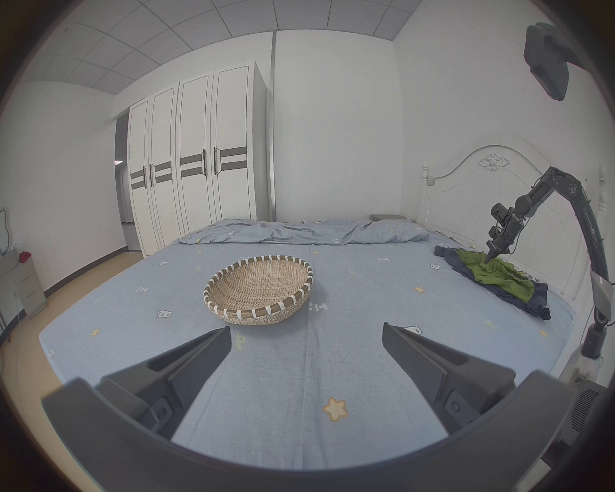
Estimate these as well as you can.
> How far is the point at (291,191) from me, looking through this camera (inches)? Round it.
Roughly 72 inches from the viewpoint.
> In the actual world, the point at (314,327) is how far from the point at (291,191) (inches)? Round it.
It comes to 67 inches.
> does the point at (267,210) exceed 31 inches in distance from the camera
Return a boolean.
True
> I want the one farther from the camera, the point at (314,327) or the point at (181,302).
The point at (181,302) is deeper.
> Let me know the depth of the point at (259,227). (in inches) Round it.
Somewhere near 38 inches.
